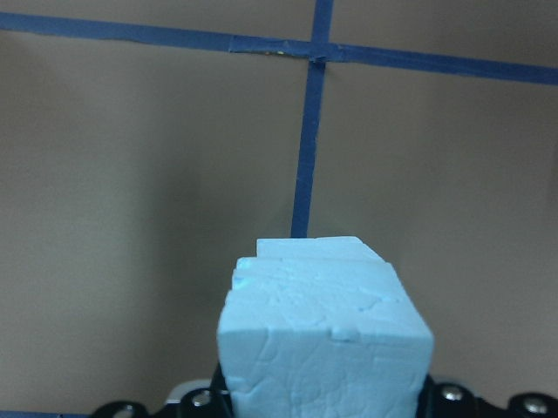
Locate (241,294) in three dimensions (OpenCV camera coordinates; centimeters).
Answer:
(-1.2, 2.7, 12.8)

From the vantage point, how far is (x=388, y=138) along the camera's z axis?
0.784 feet

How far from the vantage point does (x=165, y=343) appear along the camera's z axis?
0.824ft

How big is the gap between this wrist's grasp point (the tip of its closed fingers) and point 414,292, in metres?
0.119

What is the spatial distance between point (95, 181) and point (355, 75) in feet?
0.531

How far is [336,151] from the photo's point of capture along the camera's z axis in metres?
0.239

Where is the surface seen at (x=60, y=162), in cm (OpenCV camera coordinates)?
(-12.6, -2.8, 23.1)

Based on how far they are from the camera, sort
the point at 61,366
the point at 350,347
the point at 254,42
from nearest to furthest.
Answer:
the point at 350,347 → the point at 254,42 → the point at 61,366

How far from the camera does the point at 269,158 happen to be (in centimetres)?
23.7

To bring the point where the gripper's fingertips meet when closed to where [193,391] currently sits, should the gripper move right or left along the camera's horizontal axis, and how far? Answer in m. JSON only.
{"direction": "left", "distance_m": 0.037}

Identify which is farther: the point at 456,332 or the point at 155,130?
the point at 456,332

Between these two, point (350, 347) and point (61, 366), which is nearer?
point (350, 347)

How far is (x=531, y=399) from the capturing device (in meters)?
0.101

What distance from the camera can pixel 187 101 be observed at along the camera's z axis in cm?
23.0

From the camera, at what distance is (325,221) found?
24.5 cm

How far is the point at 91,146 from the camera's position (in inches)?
9.09

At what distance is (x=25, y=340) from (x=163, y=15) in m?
0.210

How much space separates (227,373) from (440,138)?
190mm

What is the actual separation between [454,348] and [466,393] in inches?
6.78

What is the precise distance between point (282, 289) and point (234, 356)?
29 millimetres

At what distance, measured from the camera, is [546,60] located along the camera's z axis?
237 mm

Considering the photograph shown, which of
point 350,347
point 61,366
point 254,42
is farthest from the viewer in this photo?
point 61,366

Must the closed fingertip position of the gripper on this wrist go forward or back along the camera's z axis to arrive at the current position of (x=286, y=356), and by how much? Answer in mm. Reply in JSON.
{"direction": "back", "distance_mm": 48}

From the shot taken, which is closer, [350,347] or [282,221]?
[350,347]

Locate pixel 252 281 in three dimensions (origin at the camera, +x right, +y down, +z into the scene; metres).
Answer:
(-0.010, 0.024, 0.137)

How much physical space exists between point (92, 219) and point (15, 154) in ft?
0.183

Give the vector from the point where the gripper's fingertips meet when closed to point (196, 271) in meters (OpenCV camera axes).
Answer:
(-0.064, -0.021, 0.085)
